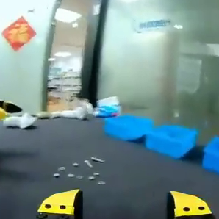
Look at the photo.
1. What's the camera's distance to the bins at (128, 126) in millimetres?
485 millimetres
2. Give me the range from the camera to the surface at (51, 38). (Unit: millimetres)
1653 millimetres
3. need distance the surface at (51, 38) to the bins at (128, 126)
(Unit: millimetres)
1674 millimetres
